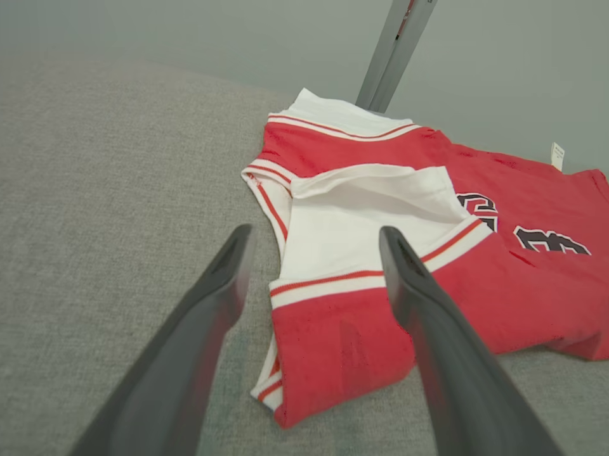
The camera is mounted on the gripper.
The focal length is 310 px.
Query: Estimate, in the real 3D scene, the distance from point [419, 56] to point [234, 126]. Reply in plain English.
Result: Around 20 in.
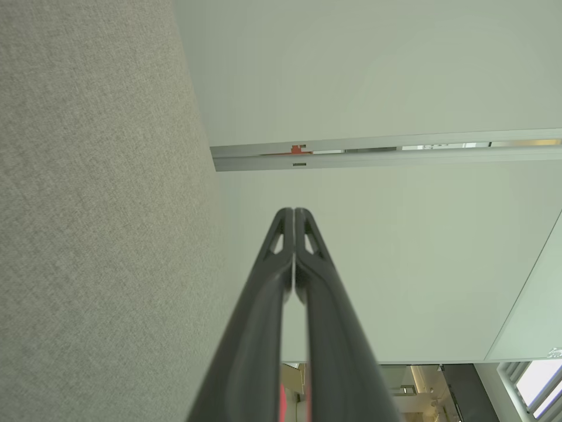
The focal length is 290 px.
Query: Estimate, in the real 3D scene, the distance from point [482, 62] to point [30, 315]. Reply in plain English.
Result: Around 31 in.
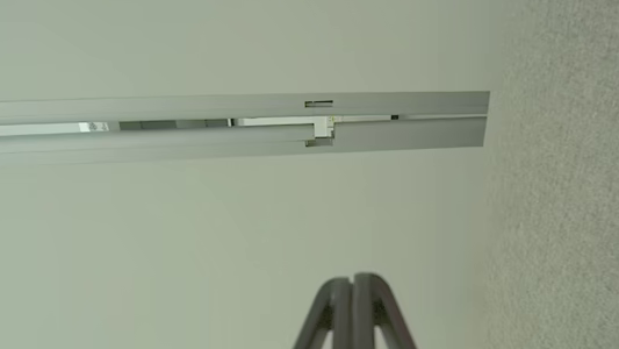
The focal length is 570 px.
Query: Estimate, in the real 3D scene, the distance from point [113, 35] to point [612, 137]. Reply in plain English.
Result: Around 23 in.
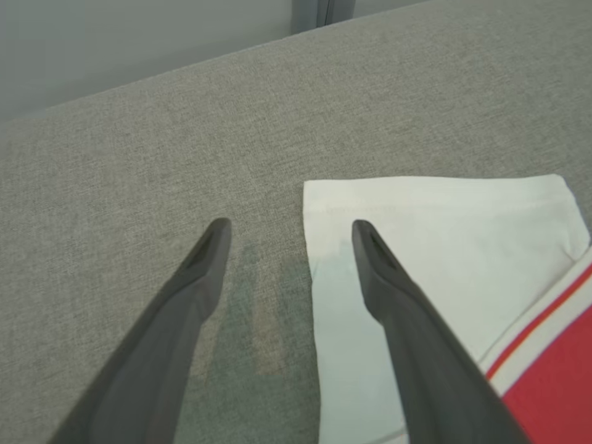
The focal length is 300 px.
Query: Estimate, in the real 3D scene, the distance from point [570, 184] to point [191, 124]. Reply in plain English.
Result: Around 9 in.
